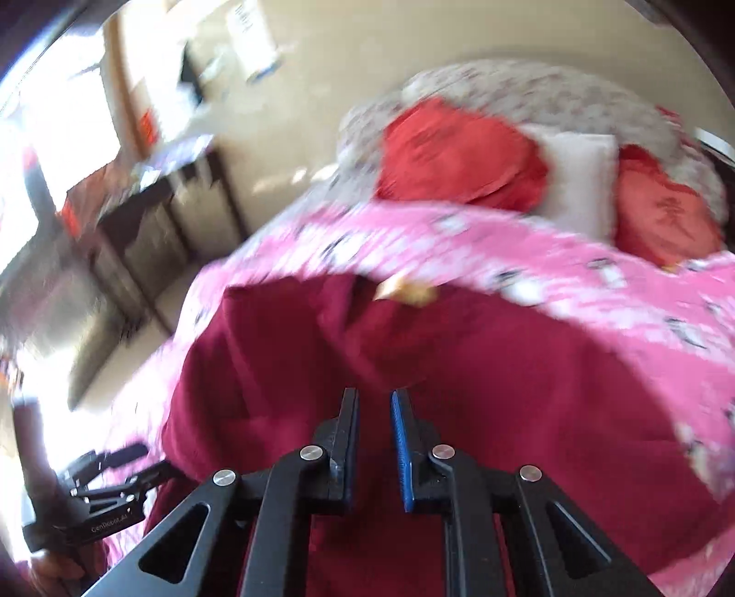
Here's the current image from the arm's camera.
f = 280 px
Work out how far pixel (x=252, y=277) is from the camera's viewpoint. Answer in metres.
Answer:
0.341
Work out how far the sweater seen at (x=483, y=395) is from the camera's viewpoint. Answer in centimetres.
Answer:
17.8
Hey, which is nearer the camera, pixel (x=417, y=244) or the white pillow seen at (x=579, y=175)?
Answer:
pixel (x=417, y=244)
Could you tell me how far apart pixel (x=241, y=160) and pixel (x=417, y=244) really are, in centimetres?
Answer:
153.4
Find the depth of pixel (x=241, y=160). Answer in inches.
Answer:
50.7
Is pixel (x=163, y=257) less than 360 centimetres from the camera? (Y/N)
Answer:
Y
